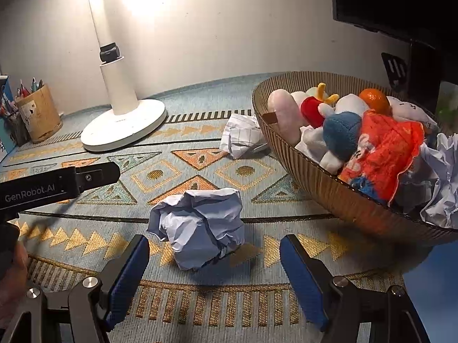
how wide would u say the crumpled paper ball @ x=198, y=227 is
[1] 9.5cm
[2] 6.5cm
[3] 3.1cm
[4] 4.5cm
2
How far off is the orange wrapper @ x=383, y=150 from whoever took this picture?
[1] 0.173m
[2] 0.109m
2
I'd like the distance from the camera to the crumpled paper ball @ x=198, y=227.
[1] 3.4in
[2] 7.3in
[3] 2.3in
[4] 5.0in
4
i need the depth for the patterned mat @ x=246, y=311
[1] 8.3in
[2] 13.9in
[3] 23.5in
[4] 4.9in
4
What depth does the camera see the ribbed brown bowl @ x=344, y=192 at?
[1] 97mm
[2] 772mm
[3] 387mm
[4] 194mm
1
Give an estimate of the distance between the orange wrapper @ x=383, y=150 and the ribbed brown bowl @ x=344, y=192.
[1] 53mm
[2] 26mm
1
